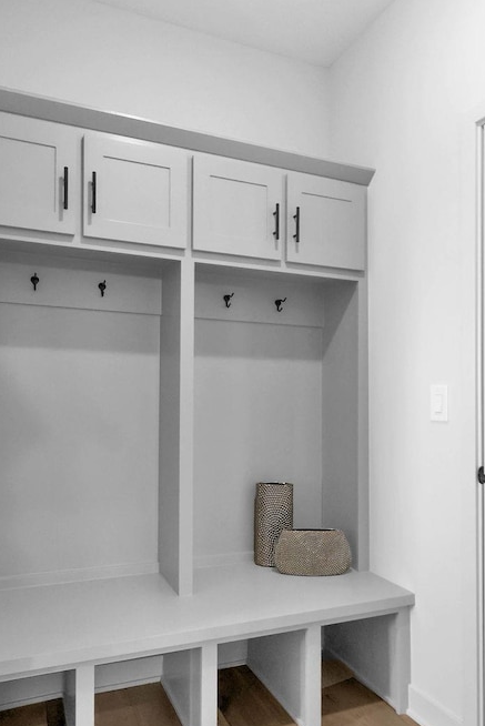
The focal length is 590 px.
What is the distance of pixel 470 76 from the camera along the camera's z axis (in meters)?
1.98

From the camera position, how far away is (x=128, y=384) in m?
2.39

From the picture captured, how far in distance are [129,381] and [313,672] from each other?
1.28m

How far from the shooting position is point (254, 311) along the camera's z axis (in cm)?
260

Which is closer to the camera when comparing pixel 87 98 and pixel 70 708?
pixel 70 708

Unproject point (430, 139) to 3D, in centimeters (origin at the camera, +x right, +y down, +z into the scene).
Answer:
(67, -80, 215)

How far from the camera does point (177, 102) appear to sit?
252cm

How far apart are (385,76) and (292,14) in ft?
1.55

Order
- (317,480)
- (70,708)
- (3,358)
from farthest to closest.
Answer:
1. (317,480)
2. (3,358)
3. (70,708)

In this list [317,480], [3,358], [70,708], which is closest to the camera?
[70,708]

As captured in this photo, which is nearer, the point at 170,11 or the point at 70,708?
the point at 70,708

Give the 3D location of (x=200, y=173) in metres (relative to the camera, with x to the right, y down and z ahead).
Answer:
(-0.16, -0.69, 2.19)

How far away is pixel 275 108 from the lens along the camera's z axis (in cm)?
272

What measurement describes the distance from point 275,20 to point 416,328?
1434 millimetres

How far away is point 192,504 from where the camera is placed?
2216 millimetres

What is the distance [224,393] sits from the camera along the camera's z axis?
2552mm

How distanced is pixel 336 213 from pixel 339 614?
5.01 feet

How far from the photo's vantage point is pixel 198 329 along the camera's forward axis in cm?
251

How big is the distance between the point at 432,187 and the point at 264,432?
1.20 m

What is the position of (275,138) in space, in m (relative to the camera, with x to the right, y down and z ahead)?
(0.15, -1.02, 2.72)

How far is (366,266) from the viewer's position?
8.17ft

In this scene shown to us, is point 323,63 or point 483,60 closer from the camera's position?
point 483,60

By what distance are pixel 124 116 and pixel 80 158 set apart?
21cm
